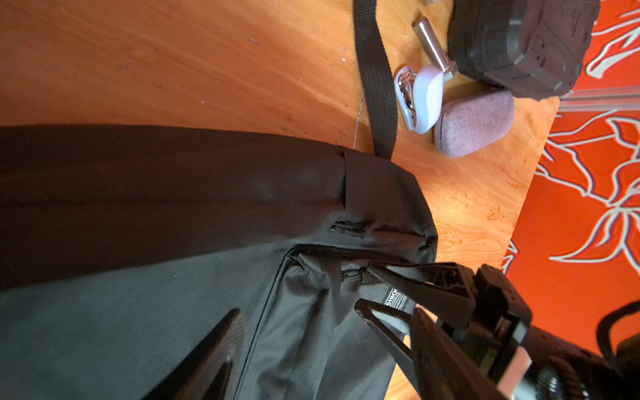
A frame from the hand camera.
How far forward along the gripper's axis does the grey fabric pouch sit relative to the gripper's fingertips? Report lengths in centimetres. 20.6 centimetres
Want to know: the metal cylinder or the bag strap, nearer the gripper tips? the bag strap
How much should the hand move in the plane perpendicular to the gripper's axis to point right at the grey fabric pouch? Report lengths in centimetres. right by 18.0 centimetres, up by 4.2 centimetres
